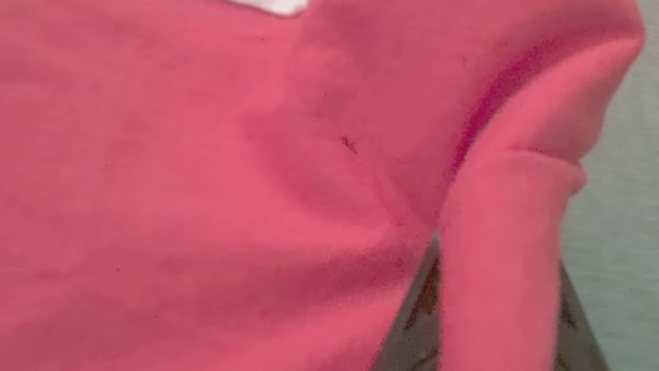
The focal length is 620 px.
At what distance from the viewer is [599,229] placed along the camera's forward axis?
162mm

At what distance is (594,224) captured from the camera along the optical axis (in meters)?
0.163

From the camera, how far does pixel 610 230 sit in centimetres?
16.1

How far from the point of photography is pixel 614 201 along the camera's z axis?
16.7cm
